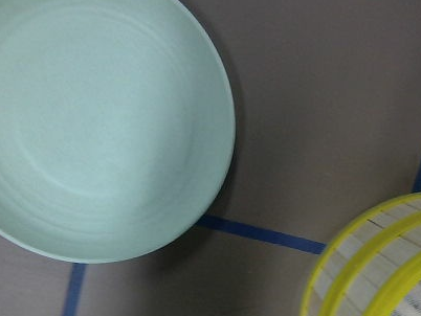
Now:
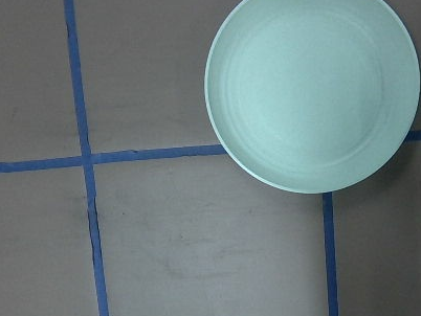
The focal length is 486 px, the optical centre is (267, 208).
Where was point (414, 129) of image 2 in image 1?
[212, 215]
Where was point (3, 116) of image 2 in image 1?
out of view
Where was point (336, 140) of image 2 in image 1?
[111, 196]
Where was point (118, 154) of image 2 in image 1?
out of view
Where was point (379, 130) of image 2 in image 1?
[169, 202]
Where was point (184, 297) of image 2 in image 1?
out of view
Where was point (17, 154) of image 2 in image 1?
out of view
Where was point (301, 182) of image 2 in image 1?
[42, 237]
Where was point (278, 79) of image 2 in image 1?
[56, 90]
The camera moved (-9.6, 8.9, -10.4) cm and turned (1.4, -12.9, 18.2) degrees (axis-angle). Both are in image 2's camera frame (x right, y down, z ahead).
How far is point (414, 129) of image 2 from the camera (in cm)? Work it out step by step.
Same point in image 1: (212, 215)
Lens distortion: small
Without the rotation = (212, 215) rotated by (-1.4, 12.9, -18.2) degrees = (327, 226)
Parallax in y = 226 - 129 = 97 px
Pixels from centre = 226 - 208 = 18 px
Depth = (focal length * move down - pixels from centre * move ahead) / parallax = (486 * 8.9 - 18 * (-10.4)) / 97 = (4325.4 - (-187.2)) / 97 = 4512.6 / 97 = 46.5 cm
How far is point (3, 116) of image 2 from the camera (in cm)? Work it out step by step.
Same point in image 1: out of view, so can't triangulate
Estimated depth ≈ 49.1 cm
